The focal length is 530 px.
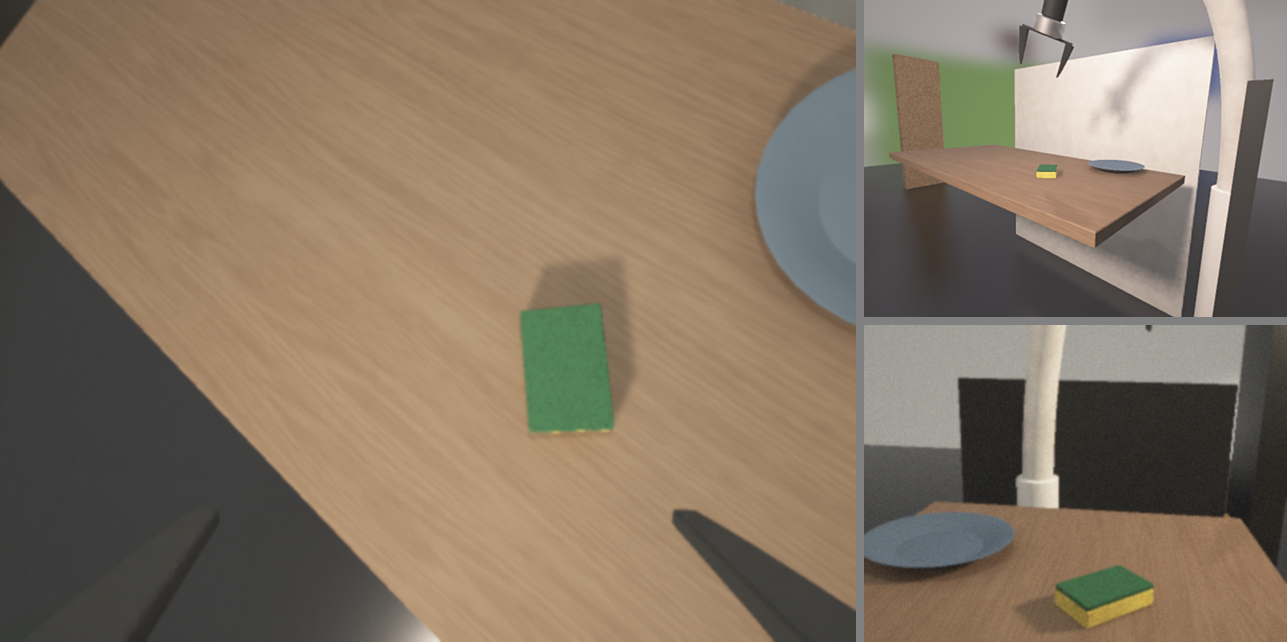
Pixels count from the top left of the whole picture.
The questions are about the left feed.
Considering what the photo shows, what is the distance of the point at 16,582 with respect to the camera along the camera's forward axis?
4.447 feet

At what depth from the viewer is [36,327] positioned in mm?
1520

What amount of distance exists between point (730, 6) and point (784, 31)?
0.048m

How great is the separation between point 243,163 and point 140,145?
0.145 metres

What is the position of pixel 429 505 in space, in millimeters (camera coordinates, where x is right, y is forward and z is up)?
(0, 422, -147)

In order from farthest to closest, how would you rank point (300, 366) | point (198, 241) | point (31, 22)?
point (31, 22), point (198, 241), point (300, 366)

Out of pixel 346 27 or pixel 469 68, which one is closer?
pixel 469 68

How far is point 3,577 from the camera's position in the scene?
4.498 ft

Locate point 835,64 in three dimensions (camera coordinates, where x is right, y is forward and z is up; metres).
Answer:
(0.311, 0.409, 0.195)

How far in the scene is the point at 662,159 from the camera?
1.408 feet

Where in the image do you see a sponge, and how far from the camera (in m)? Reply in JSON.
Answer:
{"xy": [566, 369], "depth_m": 0.391}

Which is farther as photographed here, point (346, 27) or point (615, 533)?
point (346, 27)

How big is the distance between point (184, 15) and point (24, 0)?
1.866m

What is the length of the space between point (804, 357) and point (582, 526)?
197 mm

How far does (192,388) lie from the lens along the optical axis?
1.333m

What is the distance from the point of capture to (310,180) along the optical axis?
0.518 m

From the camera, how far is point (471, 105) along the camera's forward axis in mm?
487

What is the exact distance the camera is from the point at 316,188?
51.5cm
